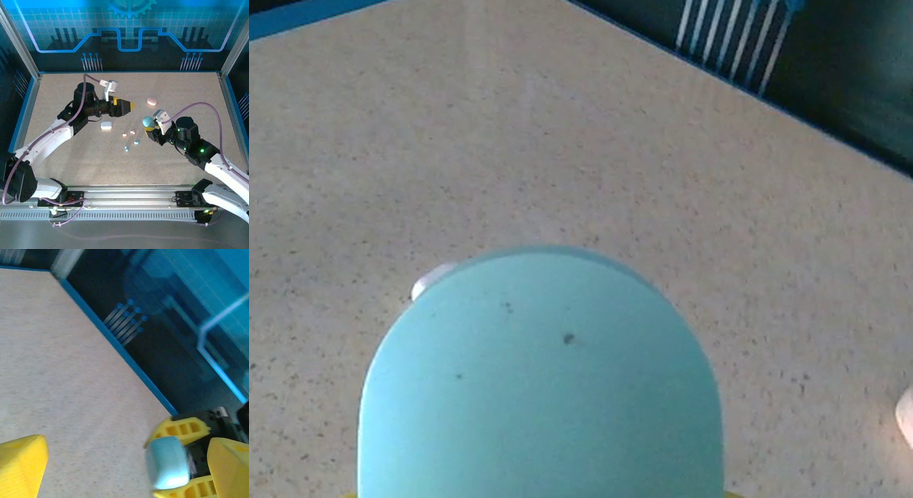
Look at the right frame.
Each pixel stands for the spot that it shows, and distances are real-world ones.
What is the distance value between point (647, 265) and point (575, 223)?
0.07 metres

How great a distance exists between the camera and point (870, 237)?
0.51 m

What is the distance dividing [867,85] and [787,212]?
0.543 feet

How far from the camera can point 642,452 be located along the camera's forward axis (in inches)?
2.57

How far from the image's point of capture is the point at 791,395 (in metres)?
0.39

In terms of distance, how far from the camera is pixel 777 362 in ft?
1.33

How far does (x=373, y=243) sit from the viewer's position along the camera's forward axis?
0.44m

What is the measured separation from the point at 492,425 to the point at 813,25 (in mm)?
622

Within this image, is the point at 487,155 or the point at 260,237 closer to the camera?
the point at 260,237

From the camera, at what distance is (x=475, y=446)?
0.06 meters

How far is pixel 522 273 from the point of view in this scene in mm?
68

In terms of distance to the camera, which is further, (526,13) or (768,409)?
(526,13)

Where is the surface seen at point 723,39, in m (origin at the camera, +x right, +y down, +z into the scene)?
(0.145, -0.213, 0.676)

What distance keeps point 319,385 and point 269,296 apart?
8.3cm

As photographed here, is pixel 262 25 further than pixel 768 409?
Yes

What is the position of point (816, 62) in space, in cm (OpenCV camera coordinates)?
(21.7, -17.2, 61.5)

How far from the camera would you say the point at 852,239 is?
1.647 ft

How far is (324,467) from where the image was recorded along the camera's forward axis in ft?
1.05

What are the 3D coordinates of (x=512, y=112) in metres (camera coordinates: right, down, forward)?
(-0.063, -0.123, 0.584)

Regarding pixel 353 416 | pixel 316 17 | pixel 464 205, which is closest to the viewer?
pixel 353 416

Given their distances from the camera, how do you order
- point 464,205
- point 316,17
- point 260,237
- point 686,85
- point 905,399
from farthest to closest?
point 316,17, point 686,85, point 464,205, point 260,237, point 905,399

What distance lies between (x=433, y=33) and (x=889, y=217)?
0.48 meters
